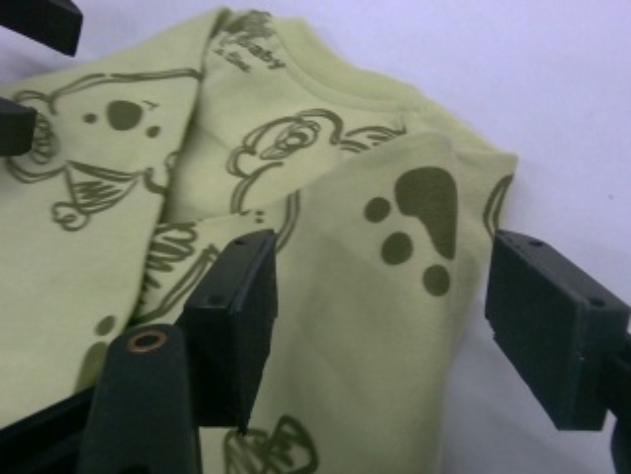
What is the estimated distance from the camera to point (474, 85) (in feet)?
0.527

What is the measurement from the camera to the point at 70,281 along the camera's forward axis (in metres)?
0.147

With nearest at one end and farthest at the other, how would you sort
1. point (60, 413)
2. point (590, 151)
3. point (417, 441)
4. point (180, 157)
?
point (60, 413)
point (417, 441)
point (590, 151)
point (180, 157)

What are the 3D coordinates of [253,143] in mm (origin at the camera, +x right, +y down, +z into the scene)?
(-24, -36, 167)

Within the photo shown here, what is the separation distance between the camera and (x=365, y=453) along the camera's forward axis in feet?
0.297

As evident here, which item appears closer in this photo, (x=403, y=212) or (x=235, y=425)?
(x=235, y=425)

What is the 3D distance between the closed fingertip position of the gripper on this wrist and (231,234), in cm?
5.5

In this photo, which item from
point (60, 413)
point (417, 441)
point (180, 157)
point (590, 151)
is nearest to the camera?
point (60, 413)

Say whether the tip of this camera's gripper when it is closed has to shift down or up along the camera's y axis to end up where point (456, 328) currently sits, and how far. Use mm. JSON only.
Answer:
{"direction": "down", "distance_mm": 22}

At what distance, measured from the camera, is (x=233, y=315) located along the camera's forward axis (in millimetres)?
69

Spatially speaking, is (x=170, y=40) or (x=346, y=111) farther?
(x=170, y=40)

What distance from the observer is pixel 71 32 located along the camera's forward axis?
0.195 m

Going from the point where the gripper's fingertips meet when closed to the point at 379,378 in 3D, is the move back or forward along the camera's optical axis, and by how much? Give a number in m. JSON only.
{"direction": "back", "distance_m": 0.018}

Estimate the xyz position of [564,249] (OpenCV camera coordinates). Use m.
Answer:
(0.078, 0.004, 0.128)

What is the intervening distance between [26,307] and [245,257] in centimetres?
10.4

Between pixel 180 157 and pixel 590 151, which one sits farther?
pixel 180 157

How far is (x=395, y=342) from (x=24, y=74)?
0.243 meters

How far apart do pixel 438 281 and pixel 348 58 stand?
123 millimetres

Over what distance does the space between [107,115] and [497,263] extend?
0.155m

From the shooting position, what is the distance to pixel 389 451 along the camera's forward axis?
0.089m

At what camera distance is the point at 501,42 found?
0.165 metres

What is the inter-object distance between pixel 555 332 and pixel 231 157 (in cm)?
12.9

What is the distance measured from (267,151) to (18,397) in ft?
0.362

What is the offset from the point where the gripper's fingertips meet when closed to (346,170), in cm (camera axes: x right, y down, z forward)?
(-0.8, -2.4, 0.2)

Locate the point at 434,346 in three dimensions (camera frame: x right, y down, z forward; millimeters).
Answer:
(26, 24, 92)

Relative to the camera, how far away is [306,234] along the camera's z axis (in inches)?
4.77

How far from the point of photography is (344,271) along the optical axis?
107mm
